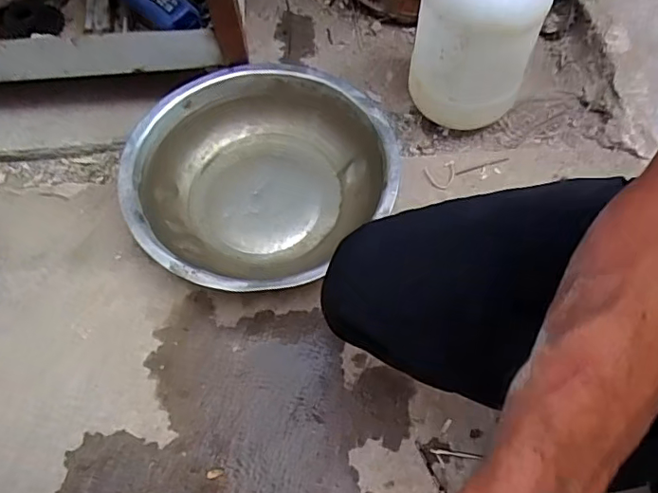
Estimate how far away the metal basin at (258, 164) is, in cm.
78.5
